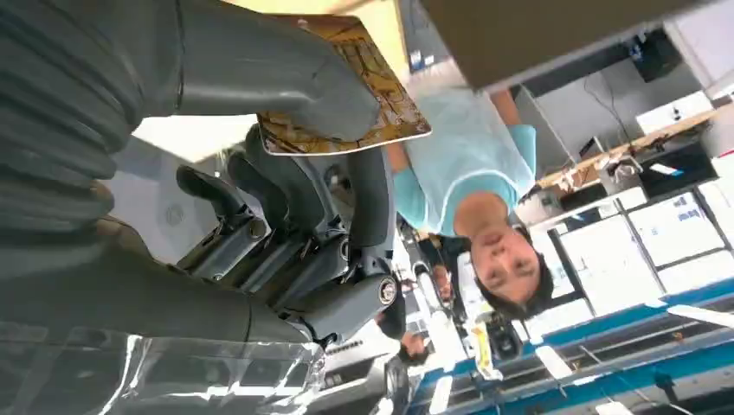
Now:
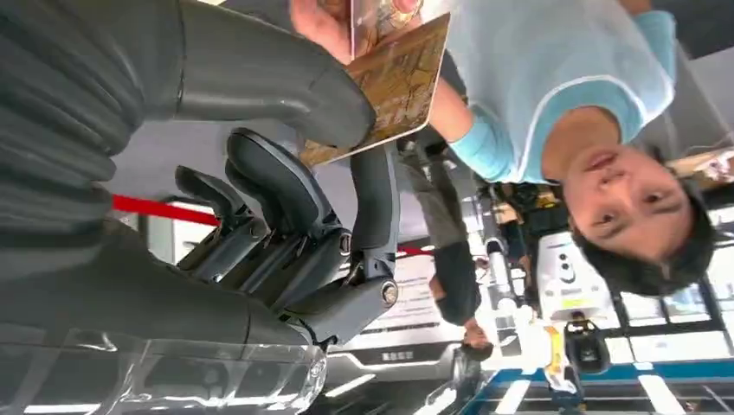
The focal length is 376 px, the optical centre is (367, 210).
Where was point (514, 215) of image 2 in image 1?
[430, 236]
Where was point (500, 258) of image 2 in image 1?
[427, 278]
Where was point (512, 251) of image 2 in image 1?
[436, 270]
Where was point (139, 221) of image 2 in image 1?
hidden
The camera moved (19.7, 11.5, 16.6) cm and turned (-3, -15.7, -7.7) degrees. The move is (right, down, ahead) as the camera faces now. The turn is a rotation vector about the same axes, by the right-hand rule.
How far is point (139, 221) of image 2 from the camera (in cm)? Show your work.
Same point in image 1: hidden, so can't triangulate
Estimated depth ~ 323.4 cm
